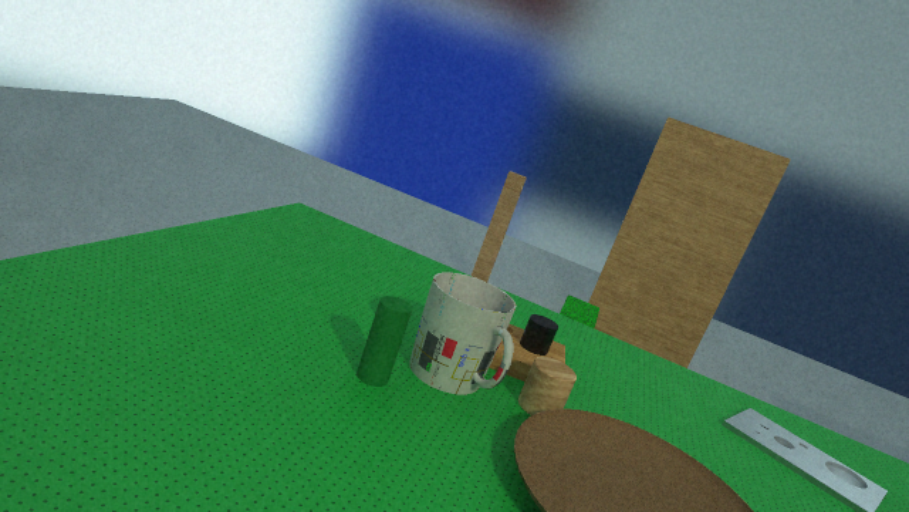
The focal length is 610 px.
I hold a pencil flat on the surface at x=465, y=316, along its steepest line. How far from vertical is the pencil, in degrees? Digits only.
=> 1
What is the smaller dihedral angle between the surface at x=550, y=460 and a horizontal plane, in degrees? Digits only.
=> 14
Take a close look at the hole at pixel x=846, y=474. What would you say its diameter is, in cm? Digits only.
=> 5.2
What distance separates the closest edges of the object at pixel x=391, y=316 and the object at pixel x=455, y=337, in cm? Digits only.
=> 3.4
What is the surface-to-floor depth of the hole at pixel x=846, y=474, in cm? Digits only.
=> 0.5
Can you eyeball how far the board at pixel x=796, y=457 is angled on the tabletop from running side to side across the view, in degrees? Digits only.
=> 46
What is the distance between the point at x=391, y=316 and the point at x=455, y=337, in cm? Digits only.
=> 8.0
